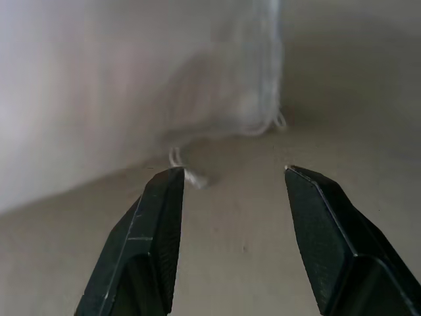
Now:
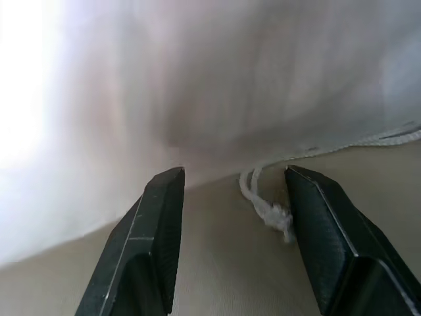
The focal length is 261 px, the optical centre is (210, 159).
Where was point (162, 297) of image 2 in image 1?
on the gripper
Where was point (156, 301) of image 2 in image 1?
on the gripper
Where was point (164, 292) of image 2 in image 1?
on the gripper
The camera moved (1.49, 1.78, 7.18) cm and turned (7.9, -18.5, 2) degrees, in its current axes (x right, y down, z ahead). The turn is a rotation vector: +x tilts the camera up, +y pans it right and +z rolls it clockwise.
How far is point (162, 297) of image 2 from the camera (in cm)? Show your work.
Match in image 1: it moves with the camera, so can't triangulate
Depth ~ 6.7 cm
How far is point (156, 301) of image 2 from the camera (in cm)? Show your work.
Match in image 1: it moves with the camera, so can't triangulate
Depth ~ 6.5 cm
